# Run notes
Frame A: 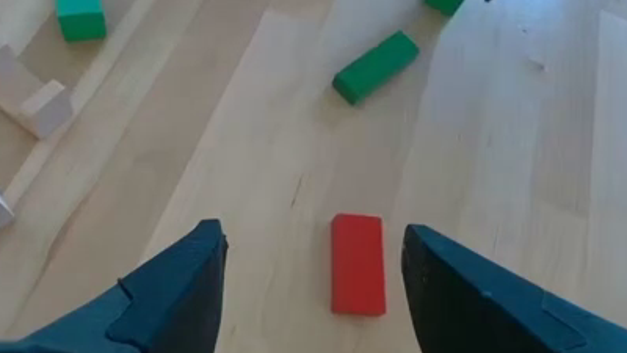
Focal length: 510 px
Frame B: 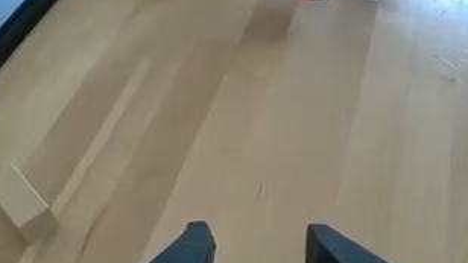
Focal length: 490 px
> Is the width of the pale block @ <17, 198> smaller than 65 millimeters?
Yes.
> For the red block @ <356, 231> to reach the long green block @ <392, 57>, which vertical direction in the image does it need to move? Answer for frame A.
Up.
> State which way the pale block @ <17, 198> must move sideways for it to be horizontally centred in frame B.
Right.
